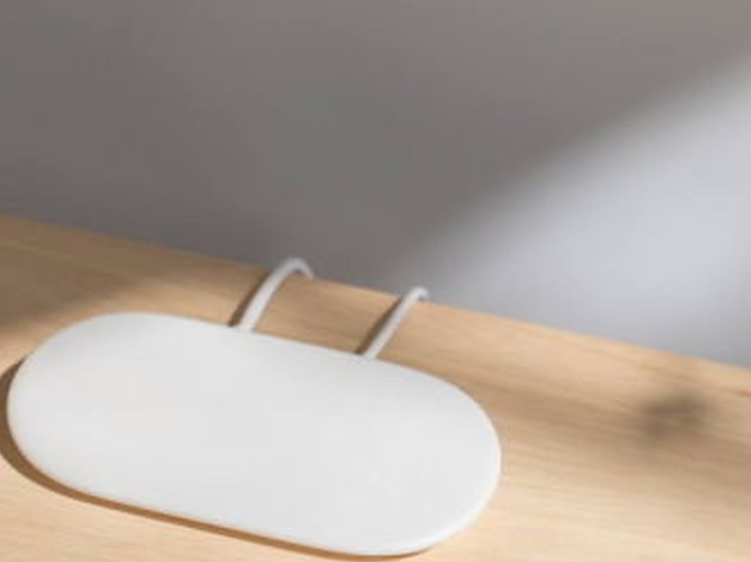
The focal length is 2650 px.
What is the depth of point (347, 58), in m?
0.93
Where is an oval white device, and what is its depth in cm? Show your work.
Position in the image: (256, 433)
Opposite edges: (10, 387), (497, 478)
Size in pixels = √((497 - 10)² + (478 - 387)²) = 495 px
Physical size ≈ 16.2 cm
Distance from the camera = focal length × physical size / size in pixels = 2650 × 16.2 / 495 = 86.7 cm
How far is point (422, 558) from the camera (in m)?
0.84
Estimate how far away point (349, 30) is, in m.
0.93
